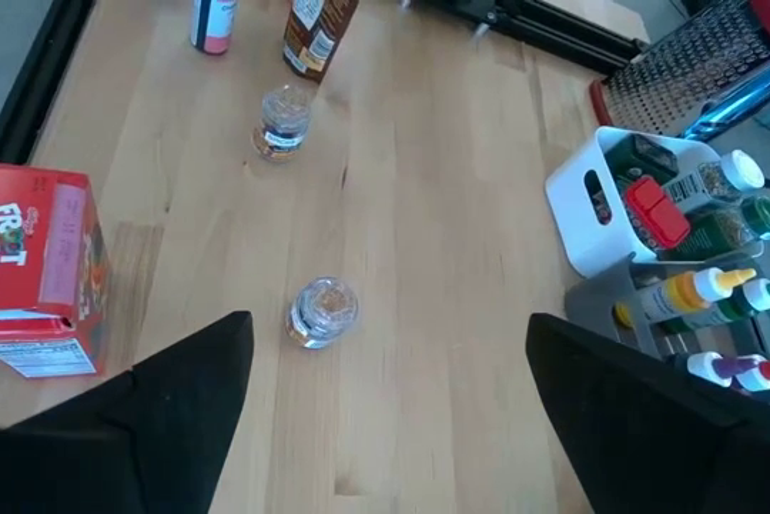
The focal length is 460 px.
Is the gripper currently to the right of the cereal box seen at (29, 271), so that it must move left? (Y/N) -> Y
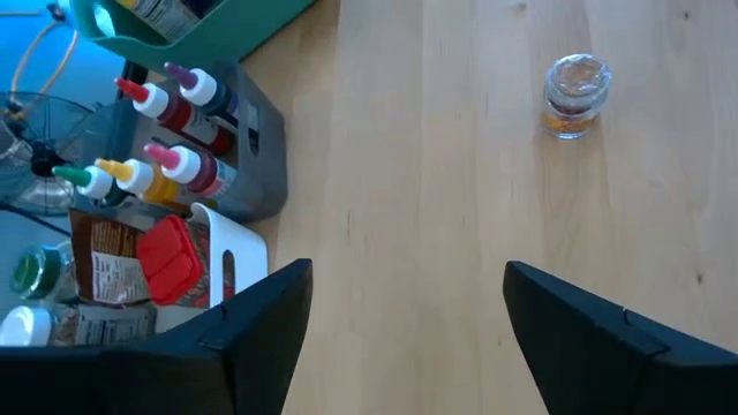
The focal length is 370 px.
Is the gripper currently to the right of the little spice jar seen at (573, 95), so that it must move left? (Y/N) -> N
